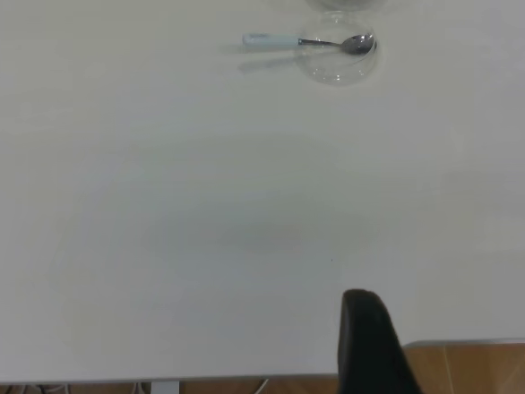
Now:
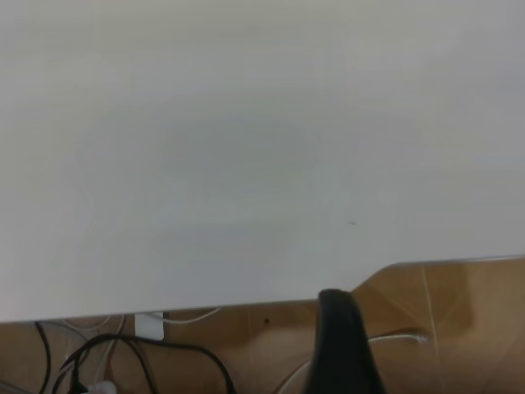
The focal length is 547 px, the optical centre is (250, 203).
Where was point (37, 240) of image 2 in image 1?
[69, 303]
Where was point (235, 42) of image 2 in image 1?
[264, 131]
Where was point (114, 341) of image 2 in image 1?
out of view
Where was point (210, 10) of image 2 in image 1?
[243, 103]
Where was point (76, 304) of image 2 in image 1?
[101, 367]
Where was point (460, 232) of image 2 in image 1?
[480, 313]
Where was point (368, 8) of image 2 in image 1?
[386, 105]
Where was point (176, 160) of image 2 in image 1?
[206, 233]
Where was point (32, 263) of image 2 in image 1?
[63, 325]
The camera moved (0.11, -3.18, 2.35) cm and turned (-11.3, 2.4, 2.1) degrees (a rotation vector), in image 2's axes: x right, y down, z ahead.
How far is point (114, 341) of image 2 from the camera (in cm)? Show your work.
Same point in image 1: out of view, so can't triangulate
Estimated depth ≈ 138.6 cm
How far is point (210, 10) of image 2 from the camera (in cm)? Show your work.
Same point in image 1: (243, 103)
Lens distortion: small
Without the rotation = (243, 103) rotated by (11.3, -2.4, -2.1) degrees = (213, -14)
Disparity in y = -14 - 10 = -24 px
Pixels from centre = -14 - 203 = -217 px
Depth = (focal length * move down - pixels from centre * move ahead) / disparity = (547 * (-3.18) - (-217) * 2.35) / (-24) = (-1739.46 - (-509.95)) / (-24) = -1229.51 / (-24) = 51.2 cm
